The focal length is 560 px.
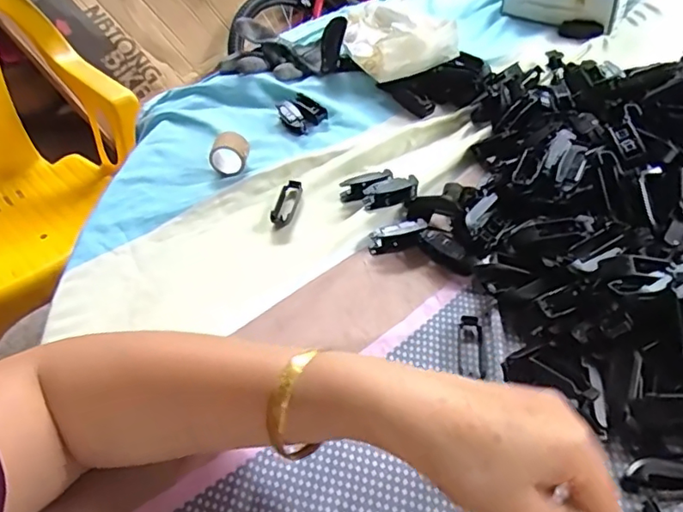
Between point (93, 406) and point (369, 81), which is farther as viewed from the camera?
point (369, 81)

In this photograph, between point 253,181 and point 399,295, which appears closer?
point 399,295

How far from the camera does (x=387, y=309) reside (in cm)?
41.1

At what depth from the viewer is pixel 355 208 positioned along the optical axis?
490mm

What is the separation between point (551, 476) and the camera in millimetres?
242

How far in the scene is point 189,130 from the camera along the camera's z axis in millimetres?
596

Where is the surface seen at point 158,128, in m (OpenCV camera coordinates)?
(-0.201, -0.140, 0.610)

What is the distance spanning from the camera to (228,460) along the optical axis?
333mm

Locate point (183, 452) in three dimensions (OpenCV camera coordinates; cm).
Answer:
(-8.6, 10.7, 30.4)

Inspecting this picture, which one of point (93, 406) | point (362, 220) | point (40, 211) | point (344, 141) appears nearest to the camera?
point (93, 406)

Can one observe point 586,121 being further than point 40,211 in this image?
No

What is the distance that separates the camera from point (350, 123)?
1.911ft

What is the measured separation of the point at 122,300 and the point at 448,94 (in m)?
0.396

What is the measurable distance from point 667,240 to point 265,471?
314 millimetres

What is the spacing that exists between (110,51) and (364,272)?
6.389ft

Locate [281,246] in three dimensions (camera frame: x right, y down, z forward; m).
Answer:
(-0.050, -0.008, 0.468)

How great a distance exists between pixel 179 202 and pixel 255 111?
0.165 metres

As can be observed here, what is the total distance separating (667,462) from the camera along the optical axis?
1.031 ft

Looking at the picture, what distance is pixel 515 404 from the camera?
0.833ft

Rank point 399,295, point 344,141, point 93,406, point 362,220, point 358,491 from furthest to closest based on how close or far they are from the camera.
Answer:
point 344,141 → point 362,220 → point 399,295 → point 358,491 → point 93,406

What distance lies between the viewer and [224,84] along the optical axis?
0.643 meters

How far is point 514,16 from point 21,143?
3.806 ft

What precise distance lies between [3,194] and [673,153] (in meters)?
1.361
